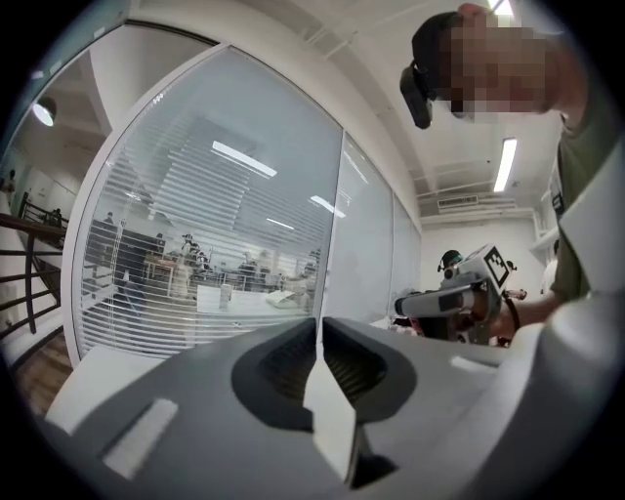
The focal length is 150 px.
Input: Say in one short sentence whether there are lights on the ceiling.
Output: Yes, there are lights on the ceiling.
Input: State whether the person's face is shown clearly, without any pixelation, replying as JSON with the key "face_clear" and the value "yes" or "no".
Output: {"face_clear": "no"}
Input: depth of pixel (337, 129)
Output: around 101 centimetres
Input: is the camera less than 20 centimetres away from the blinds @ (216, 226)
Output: no
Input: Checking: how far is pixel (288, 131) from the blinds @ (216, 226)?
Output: around 66 centimetres
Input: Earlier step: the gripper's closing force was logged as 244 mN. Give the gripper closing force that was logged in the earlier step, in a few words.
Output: It was 244 mN.
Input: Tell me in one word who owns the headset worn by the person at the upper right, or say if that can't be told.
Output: Unknown
